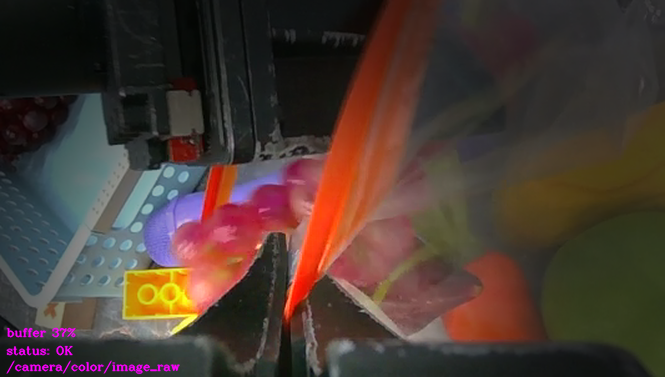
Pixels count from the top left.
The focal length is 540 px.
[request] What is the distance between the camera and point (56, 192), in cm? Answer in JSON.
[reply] {"estimate_cm": 45.7}
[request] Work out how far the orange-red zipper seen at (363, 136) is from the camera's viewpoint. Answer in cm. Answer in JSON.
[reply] {"estimate_cm": 11.9}
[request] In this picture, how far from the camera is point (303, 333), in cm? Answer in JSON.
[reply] {"estimate_cm": 8.1}
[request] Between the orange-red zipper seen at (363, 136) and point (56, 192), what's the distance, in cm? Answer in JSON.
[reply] {"estimate_cm": 42.0}
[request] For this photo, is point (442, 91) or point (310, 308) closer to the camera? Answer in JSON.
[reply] {"estimate": "point (310, 308)"}
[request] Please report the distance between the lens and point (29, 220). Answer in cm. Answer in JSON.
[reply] {"estimate_cm": 41.1}
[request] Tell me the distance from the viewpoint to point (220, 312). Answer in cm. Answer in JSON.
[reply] {"estimate_cm": 8.9}
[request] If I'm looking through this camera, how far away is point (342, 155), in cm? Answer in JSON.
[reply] {"estimate_cm": 11.4}
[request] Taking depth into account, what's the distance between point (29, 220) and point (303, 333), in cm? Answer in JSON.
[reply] {"estimate_cm": 40.6}
